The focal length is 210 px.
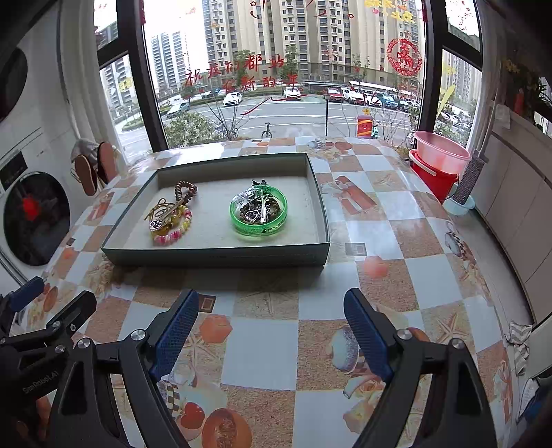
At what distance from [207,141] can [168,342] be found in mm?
1362

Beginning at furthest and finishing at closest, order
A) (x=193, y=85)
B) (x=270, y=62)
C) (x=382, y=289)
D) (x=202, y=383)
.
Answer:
(x=193, y=85)
(x=270, y=62)
(x=382, y=289)
(x=202, y=383)

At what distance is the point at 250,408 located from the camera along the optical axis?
0.127 metres

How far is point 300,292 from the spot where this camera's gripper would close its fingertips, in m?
0.081

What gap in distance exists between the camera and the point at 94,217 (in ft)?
1.109

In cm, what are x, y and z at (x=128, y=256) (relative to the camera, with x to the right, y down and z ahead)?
(-17.7, 2.6, 22.1)

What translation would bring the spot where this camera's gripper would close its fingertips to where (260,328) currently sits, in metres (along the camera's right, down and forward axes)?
(-0.010, 0.048, 0.050)

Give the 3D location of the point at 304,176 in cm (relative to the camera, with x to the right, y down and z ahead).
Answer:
(5.8, -10.0, 34.7)

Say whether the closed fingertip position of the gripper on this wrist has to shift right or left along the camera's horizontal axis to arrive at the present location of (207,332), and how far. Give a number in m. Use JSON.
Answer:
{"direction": "left", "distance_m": 0.060}

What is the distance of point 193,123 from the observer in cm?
112.2

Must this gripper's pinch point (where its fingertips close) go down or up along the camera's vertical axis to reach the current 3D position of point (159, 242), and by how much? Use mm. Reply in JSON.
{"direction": "up", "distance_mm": 28}

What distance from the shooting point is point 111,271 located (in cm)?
23.5

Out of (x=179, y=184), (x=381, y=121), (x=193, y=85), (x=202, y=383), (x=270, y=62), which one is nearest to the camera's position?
(x=202, y=383)

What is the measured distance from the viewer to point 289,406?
12.7cm

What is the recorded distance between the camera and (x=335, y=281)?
0.205m

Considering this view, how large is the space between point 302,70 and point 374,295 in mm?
1172

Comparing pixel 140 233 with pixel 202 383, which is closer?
pixel 202 383

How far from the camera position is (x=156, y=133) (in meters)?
1.075

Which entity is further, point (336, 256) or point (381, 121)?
point (381, 121)

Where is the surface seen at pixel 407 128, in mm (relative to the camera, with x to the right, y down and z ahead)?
(896, -700, 1035)

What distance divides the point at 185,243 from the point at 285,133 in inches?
44.07

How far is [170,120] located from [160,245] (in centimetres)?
122.2

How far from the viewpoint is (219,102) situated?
1.024 m

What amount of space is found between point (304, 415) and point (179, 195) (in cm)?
33.3

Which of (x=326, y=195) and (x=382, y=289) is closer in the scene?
(x=382, y=289)

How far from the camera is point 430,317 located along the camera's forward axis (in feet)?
0.507

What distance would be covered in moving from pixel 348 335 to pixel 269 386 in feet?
0.266
